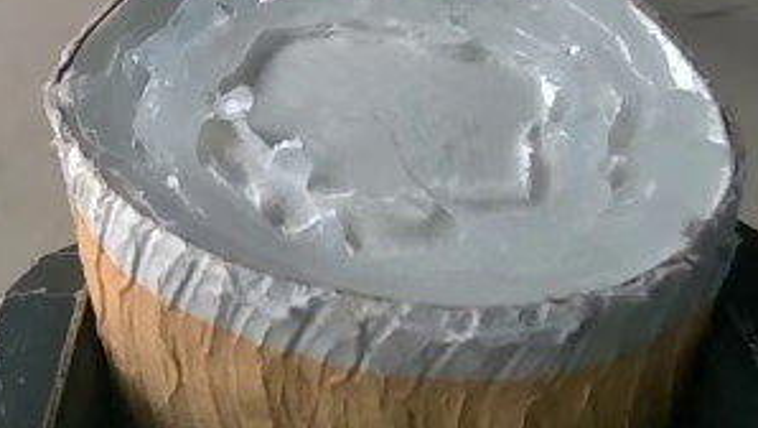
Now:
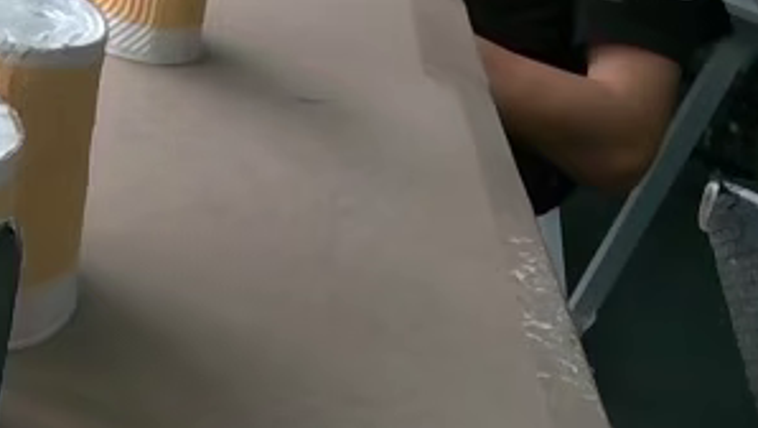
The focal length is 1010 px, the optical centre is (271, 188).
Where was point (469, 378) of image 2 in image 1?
out of view
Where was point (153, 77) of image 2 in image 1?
hidden
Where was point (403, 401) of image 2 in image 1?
out of view
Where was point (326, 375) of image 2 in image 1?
out of view
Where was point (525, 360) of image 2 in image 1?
out of view
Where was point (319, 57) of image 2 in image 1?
out of view
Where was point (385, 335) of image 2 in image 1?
out of view
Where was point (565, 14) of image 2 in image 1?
out of view
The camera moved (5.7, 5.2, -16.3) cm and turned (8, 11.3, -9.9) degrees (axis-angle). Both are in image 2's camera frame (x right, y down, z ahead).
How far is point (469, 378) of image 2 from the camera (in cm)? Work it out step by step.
Match in image 1: out of view, so can't triangulate
Depth ≈ 32.9 cm
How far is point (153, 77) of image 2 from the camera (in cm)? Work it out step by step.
Match in image 1: hidden, so can't triangulate
Depth ≈ 45.4 cm
